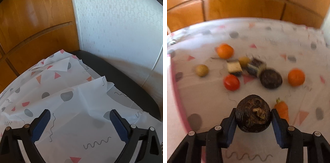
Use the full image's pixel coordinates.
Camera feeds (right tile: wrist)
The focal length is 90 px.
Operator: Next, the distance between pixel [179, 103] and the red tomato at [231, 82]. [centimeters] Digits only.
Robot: 9.8
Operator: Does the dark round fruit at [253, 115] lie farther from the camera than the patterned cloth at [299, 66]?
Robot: No
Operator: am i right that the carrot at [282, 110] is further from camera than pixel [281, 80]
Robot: No
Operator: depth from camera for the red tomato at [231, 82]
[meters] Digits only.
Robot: 0.147
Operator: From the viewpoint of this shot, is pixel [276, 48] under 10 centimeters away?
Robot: No
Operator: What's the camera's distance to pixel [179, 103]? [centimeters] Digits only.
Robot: 11.4
